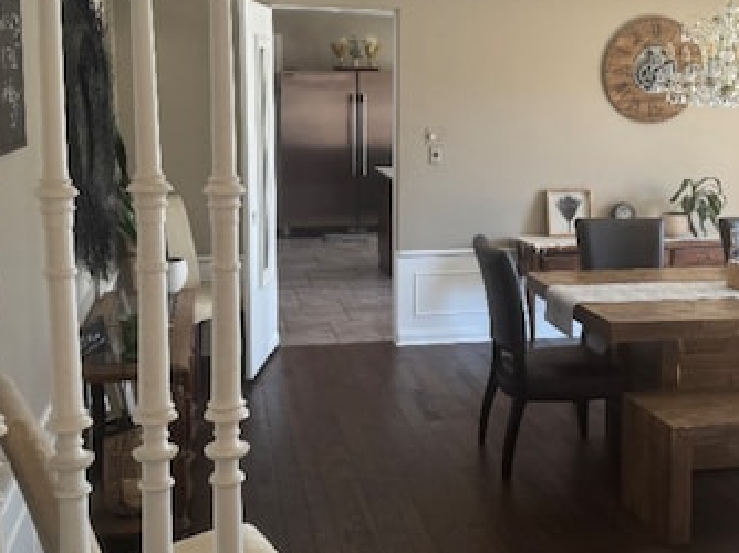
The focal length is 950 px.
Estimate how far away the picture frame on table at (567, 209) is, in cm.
587.5
